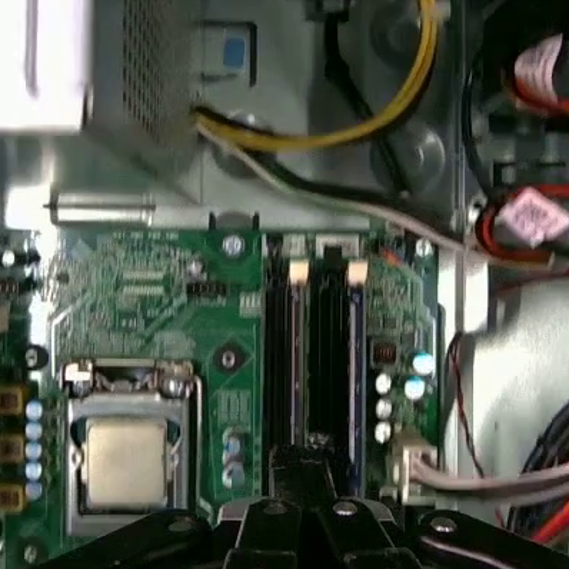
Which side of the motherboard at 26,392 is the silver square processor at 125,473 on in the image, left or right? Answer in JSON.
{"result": "right"}

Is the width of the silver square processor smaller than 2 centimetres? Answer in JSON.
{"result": false}

